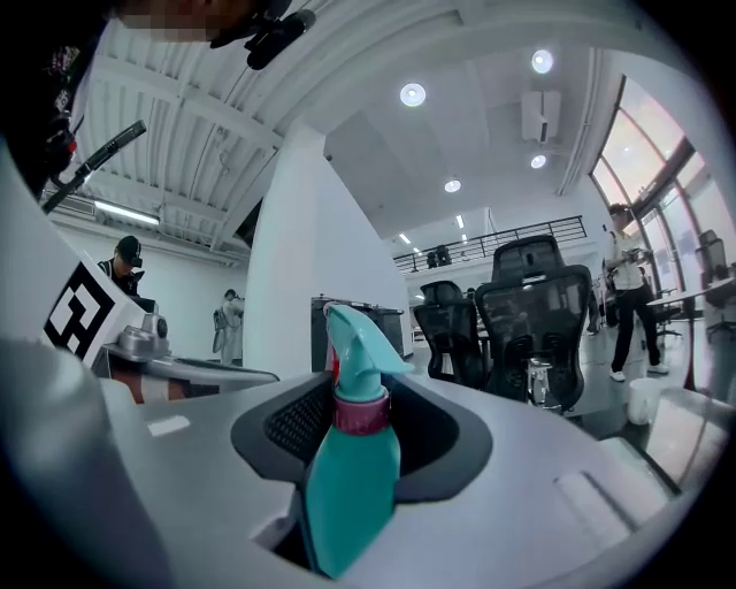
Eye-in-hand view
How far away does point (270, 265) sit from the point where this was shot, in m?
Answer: About 0.73 m.
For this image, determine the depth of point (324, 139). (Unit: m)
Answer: About 1.14 m.
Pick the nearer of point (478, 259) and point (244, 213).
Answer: Point (244, 213).
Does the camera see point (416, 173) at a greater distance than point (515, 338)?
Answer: Yes.
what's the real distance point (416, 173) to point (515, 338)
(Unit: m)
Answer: About 5.73 m.
